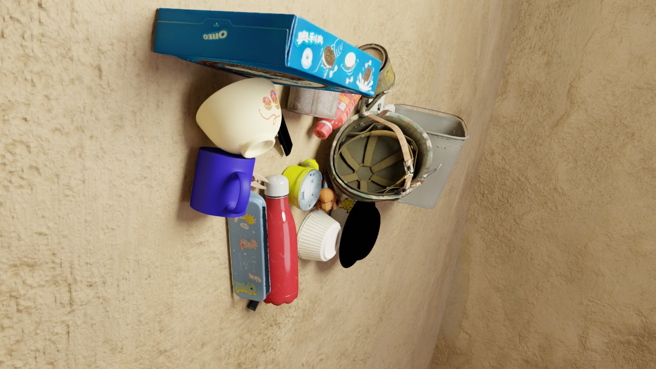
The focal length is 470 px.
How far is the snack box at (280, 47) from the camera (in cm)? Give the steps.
Edges: (154, 29), (380, 66)
True size across the line of sight ≈ 29.7 cm
Size in the image = √((380 - 154)² + (66 - 29)²) = 229 px
Depth = focal length · true size / size in the image = 470 · 29.7 / 229 = 61.0 cm
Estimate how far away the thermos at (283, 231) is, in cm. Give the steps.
Edges: (281, 174), (280, 305)
True size across the line of sight ≈ 23.8 cm
Size in the image = √((281 - 280)² + (305 - 174)²) = 131 px
Depth = focal length · true size / size in the image = 470 · 23.8 / 131 = 85.4 cm
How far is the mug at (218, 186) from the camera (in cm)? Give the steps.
Edges: (226, 151), (215, 216)
True size across the line of sight ≈ 9.2 cm
Size in the image = √((226 - 215)² + (216 - 151)²) = 66 px
Depth = focal length · true size / size in the image = 470 · 9.2 / 66 = 65.5 cm
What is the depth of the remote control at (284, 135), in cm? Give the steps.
Edges: (282, 114), (286, 156)
True size across the line of sight ≈ 7.3 cm
Size in the image = √((286 - 282)² + (156 - 114)²) = 42 px
Depth = focal length · true size / size in the image = 470 · 7.3 / 42 = 81.7 cm
